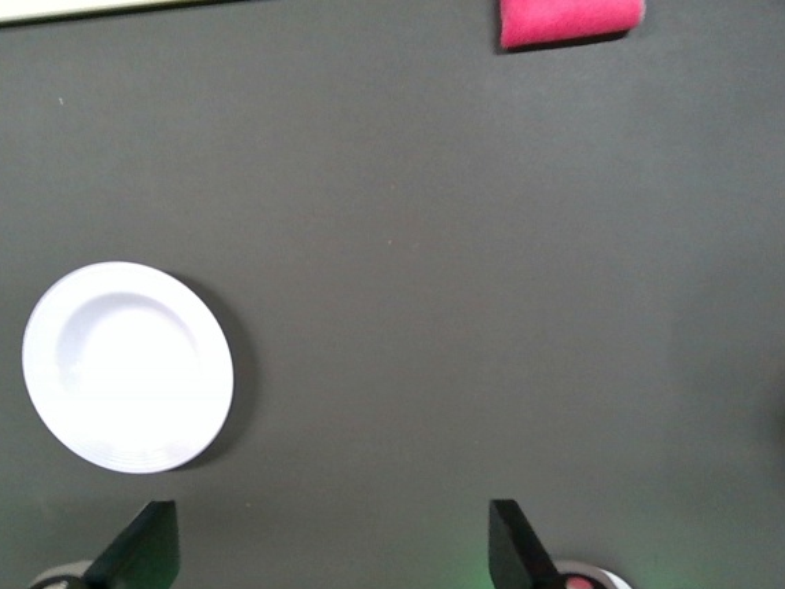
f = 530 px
Find a can. Give the pixel, then the depth in cm. If something is missing from the image, reply None.
None
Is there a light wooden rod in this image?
nope
